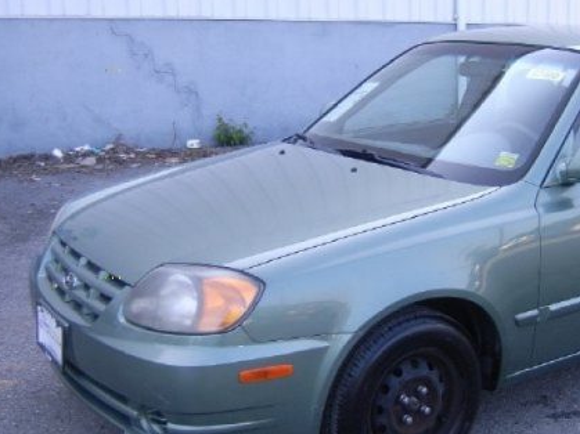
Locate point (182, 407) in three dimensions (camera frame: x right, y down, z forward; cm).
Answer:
(-34, 60, 313)

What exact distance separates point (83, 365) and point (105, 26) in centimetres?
666

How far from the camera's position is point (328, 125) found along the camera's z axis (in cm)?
467

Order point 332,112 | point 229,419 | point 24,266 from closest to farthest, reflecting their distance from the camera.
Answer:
1. point 229,419
2. point 332,112
3. point 24,266

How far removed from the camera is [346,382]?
3.25m

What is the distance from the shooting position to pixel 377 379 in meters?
3.33

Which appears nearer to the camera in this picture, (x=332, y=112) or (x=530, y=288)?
(x=530, y=288)

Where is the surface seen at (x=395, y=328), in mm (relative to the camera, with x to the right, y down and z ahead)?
(364, 386, 3330)

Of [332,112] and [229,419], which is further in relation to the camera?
[332,112]

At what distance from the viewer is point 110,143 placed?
32.2ft

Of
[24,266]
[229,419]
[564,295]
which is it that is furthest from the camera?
[24,266]

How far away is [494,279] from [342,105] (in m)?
1.59

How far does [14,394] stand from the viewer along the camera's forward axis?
14.6 feet

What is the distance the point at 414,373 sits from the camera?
11.3 feet

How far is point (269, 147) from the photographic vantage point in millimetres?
4640

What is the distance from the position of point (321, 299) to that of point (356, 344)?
0.23 meters

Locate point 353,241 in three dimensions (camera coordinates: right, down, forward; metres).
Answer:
(0.22, 0.08, 3.28)

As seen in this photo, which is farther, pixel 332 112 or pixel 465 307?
pixel 332 112

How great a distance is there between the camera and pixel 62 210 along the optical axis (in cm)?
437

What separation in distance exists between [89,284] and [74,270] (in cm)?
16

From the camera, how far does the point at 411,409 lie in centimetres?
348

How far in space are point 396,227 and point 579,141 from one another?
0.98 meters

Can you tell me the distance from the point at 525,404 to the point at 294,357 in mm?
1566
